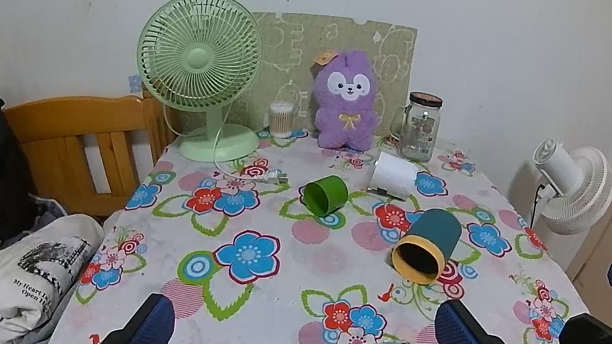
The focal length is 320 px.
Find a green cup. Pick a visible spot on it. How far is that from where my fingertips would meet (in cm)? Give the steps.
Where the fingertips would meet: pixel (301, 288), depth ≈ 13.1 cm
Green cup: pixel (323, 197), depth ≈ 48.8 cm
Forward = object depth - fingertip depth = 48.8 - 13.1 = 35.7 cm
Right of the fingertips ≈ 3.4 cm
Down from the fingertips ≈ -4.9 cm
Total distance = sqrt(forward^2 + right^2 + down^2) = sqrt(35.7^2 + 3.4^2 + (-4.9)^2) = 36.2 cm
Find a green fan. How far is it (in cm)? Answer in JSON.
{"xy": [201, 44], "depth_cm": 44.0}
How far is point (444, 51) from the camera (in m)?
0.649
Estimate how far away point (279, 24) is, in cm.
61.4
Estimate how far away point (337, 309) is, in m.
0.331
